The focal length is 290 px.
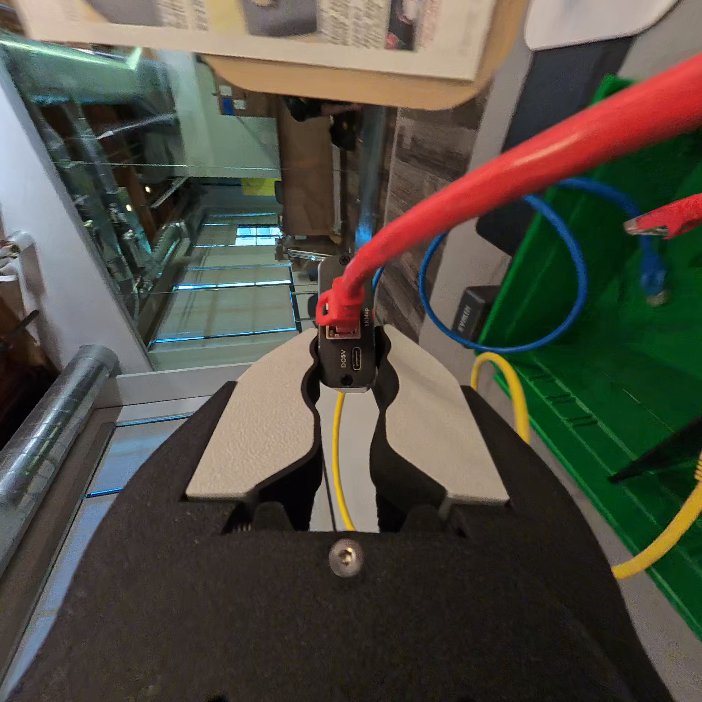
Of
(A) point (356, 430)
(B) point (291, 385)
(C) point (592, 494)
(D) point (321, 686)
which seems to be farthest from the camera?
(A) point (356, 430)

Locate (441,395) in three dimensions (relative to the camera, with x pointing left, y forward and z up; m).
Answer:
(-0.027, 0.090, -0.013)

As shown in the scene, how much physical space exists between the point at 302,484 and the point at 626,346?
318 millimetres

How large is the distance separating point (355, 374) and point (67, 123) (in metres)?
4.620

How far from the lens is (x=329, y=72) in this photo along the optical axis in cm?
22.1

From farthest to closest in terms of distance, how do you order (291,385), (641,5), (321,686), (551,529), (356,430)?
1. (356,430)
2. (641,5)
3. (291,385)
4. (551,529)
5. (321,686)

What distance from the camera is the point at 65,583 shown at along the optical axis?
206.3cm

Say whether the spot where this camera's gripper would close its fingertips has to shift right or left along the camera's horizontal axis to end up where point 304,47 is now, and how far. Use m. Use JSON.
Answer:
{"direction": "left", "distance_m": 0.032}

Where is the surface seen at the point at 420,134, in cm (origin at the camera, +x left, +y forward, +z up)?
(-46.0, 195.4, 144.0)

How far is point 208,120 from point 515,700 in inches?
251.57

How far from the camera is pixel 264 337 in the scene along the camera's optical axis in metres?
4.316

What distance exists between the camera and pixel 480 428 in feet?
0.259

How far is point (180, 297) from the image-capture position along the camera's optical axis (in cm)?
491.4

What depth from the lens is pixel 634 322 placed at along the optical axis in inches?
9.88

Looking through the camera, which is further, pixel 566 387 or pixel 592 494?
pixel 566 387

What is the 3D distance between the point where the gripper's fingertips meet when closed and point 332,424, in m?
3.138

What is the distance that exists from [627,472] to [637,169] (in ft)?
0.673

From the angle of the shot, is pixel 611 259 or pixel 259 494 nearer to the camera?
pixel 259 494

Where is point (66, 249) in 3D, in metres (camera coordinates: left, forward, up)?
(2.143, 2.220, 0.768)

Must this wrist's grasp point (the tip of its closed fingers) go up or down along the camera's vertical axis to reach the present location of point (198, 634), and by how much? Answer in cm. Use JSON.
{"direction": "down", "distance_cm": 4.8}

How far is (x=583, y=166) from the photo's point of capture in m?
0.038

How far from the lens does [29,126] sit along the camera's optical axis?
1.813 m

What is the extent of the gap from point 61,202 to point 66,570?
260.5 centimetres

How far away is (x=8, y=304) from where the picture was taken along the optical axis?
2368 mm

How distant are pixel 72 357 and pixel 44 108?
2.329m

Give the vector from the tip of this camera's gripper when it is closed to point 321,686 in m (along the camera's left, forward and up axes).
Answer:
(0.002, -0.107, -0.051)

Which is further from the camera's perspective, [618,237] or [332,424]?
[332,424]
